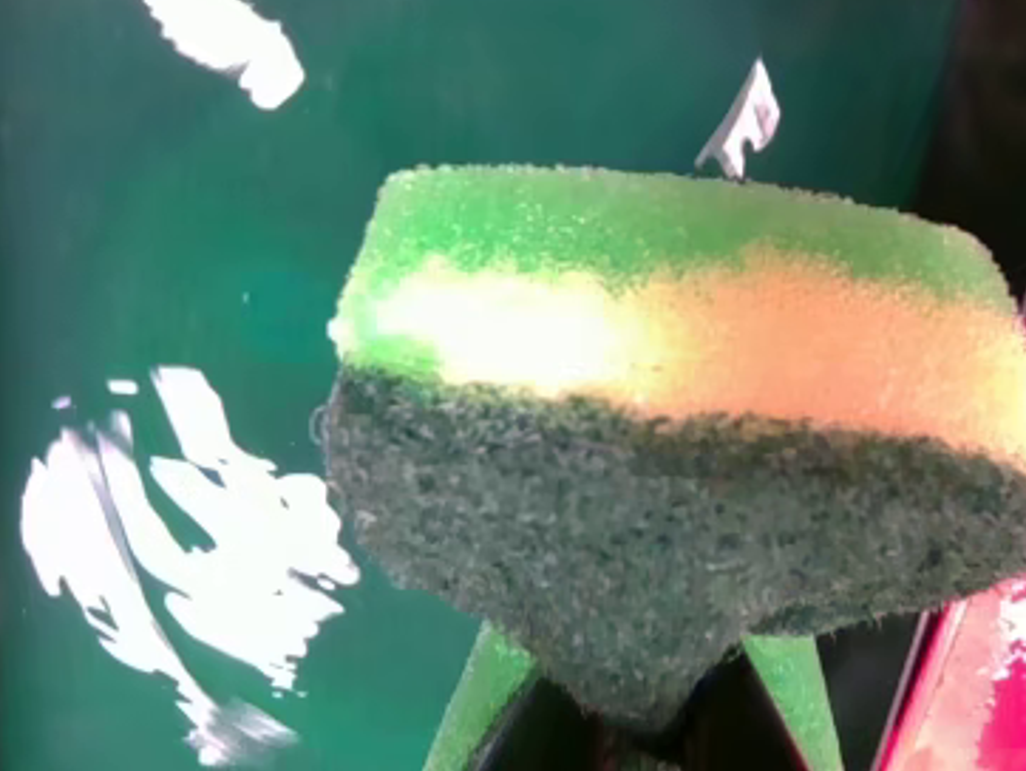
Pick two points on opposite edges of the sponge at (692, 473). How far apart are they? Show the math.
Real span ≈ 4.1 cm
Edges: (674, 717), (715, 183)
Apparent span = √((715 − 674)² + (717 − 183)²) = 536 px
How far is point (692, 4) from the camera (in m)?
0.157
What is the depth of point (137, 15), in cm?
14.9
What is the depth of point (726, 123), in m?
0.165
